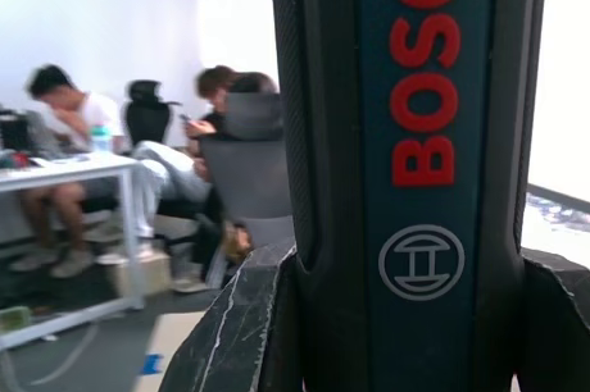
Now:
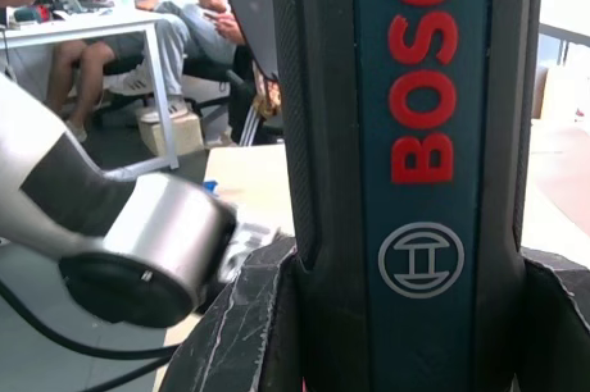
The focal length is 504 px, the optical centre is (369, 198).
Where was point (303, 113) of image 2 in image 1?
on the gripper
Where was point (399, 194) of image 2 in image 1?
moved
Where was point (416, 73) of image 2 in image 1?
moved
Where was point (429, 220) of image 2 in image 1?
moved
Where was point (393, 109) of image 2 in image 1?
moved
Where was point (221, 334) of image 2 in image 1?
on the gripper
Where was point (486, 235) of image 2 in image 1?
on the gripper
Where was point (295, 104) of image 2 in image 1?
on the gripper
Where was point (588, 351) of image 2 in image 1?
on the gripper
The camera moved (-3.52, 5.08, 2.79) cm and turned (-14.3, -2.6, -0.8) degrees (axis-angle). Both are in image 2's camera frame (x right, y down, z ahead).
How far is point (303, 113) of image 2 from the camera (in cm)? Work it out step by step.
Same point in image 1: it moves with the camera, so can't triangulate
Estimated depth ≈ 6.5 cm
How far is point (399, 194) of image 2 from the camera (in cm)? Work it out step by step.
Same point in image 1: it moved, so can't triangulate
Estimated depth ≈ 6.5 cm
